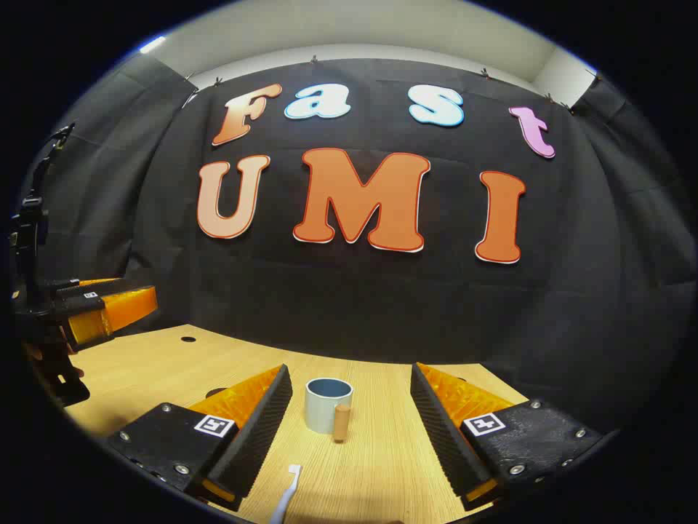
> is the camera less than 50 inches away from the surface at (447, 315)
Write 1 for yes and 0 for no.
1
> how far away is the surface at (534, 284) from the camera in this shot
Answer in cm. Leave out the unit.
53.6
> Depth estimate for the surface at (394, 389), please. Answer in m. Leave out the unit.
0.450
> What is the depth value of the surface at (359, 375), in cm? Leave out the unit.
52.4
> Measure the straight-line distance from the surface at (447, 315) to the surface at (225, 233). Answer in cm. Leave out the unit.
71.3
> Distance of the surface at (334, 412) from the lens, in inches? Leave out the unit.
9.4
